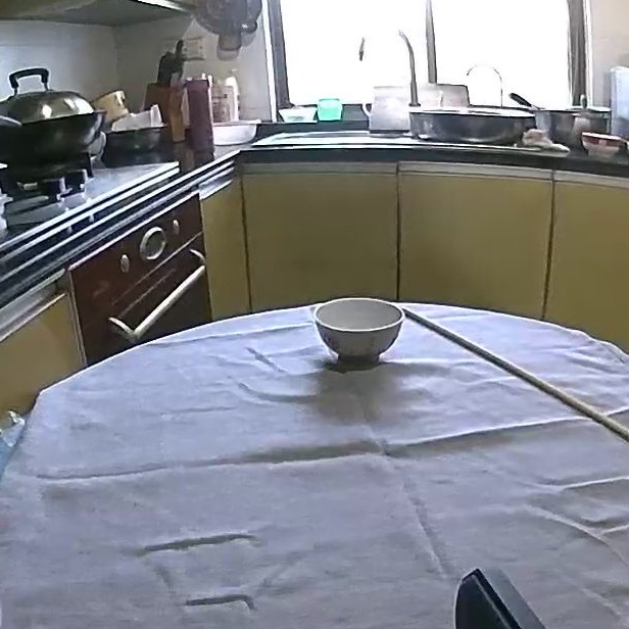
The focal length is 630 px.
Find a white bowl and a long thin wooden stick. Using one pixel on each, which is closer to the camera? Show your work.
White bowl: at (359, 329), depth ~ 80.4 cm
Long thin wooden stick: at (562, 397), depth ~ 66.1 cm
Comparison: 66.1 < 80.4
Answer: long thin wooden stick
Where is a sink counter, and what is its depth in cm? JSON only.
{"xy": [480, 152], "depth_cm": 145.0}
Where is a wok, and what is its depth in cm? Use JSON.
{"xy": [41, 122], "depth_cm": 115.1}
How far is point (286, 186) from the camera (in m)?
1.629
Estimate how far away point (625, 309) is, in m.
1.498
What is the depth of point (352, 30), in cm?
191.0
